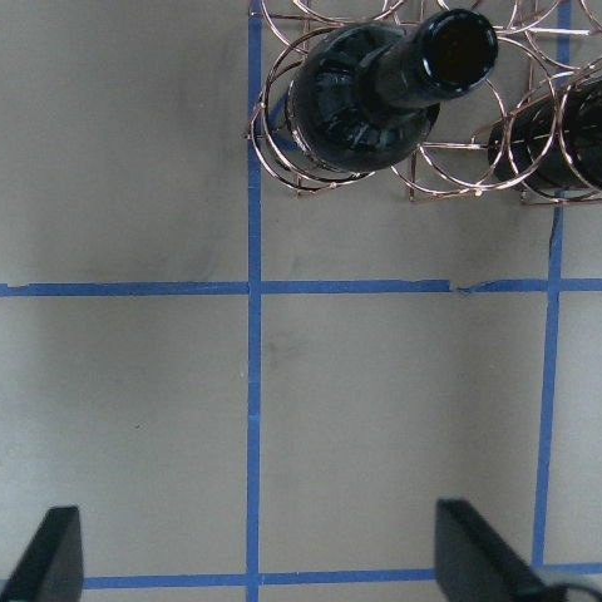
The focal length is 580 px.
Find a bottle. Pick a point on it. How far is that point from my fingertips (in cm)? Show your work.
Where the fingertips would meet: pixel (255, 515), depth ≈ 16.0 cm
Bottle: pixel (365, 94), depth ≈ 24.4 cm
Ahead = object depth − fingertip depth = 24.4 − 16.0 = 8.4 cm
Right of the fingertips ≈ 5.2 cm
Down from the fingertips ≈ -14.5 cm
Distance = √(ahead² + right² + down²) = √(8.4² + 5.2² + (-14.5)²) = 17.5 cm
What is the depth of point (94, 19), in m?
0.426
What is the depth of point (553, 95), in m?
0.337
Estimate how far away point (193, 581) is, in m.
0.472
